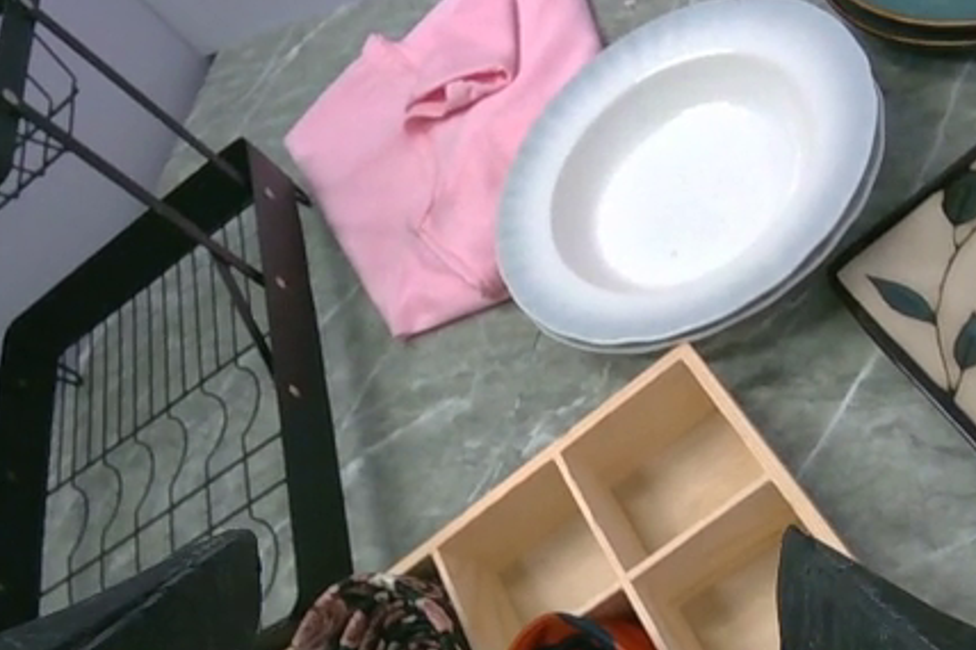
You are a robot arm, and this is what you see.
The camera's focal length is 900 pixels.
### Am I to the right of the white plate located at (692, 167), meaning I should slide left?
Nope

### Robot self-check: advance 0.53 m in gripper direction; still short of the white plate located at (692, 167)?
Nope

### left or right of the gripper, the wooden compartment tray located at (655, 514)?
Right, I think.

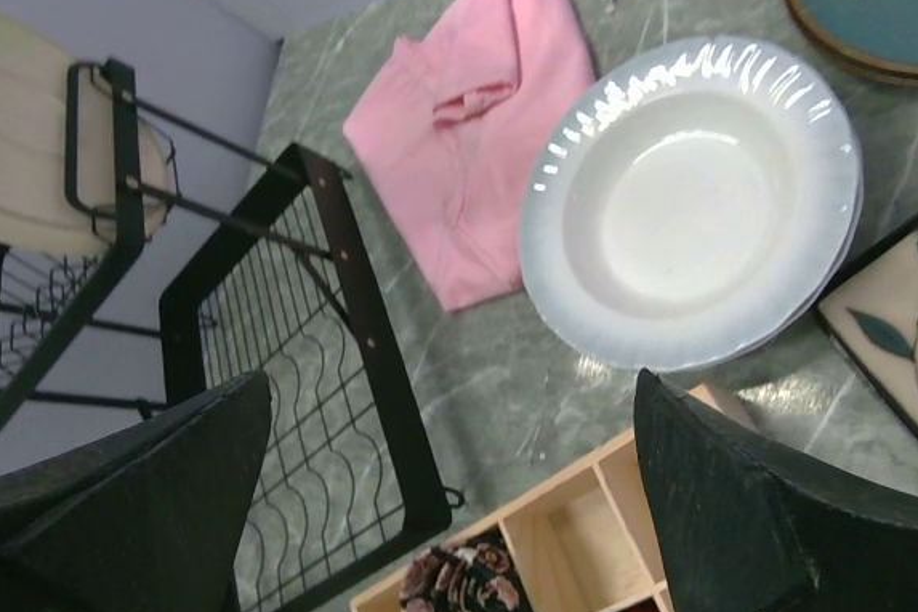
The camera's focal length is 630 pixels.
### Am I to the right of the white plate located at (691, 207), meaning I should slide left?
Nope

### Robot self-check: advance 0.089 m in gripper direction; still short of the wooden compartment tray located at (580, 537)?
Nope

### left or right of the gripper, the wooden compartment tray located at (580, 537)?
Right, I think.

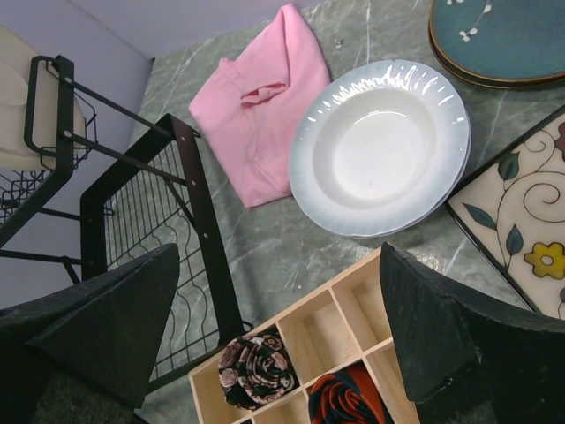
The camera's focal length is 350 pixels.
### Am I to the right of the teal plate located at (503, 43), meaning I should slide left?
Nope

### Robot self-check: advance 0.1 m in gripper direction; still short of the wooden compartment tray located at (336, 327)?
Nope

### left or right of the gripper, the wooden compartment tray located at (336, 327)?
Right, I think.

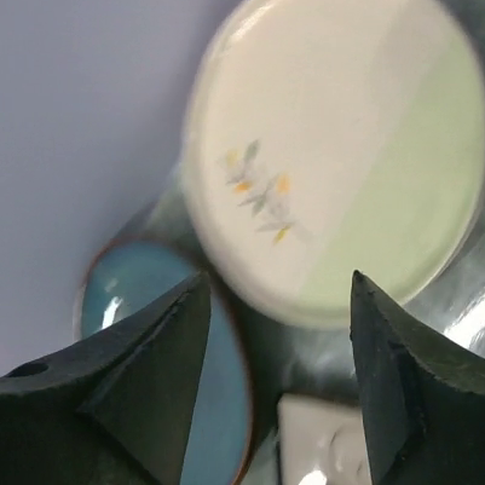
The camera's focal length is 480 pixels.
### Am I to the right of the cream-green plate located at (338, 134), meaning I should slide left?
Nope

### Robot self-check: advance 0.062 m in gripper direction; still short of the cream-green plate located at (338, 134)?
Yep

